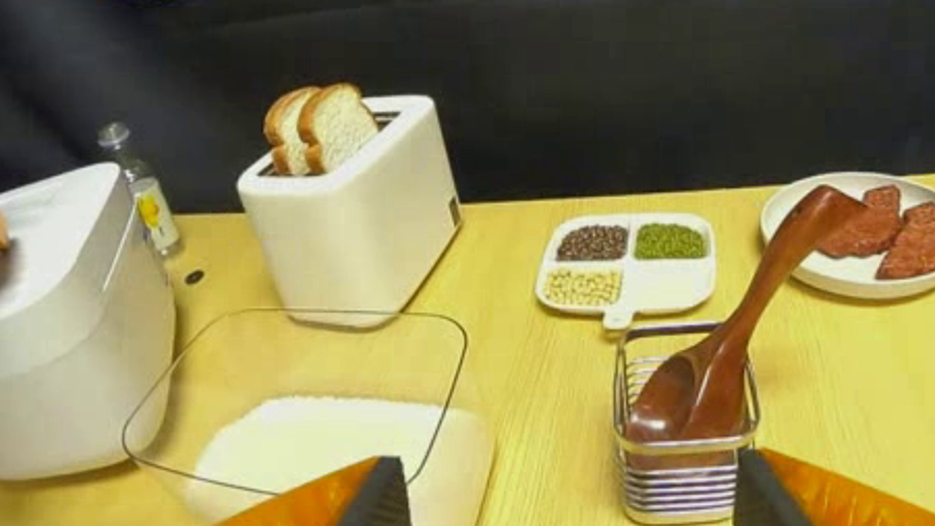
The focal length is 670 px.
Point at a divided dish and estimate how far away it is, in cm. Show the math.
Position in the image: (625, 261)
Edge pixels: (537, 275), (717, 266)
Size in the image = √((717 − 537)² + (275 − 266)²) = 180 px
Real size ≈ 16.3 cm
Distance from the camera = focal length × real size ÷ size in the image = 670 × 16.3 ÷ 180 = 60.7 cm
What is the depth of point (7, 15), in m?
0.700
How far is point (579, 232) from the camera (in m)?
0.671
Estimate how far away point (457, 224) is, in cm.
71.2
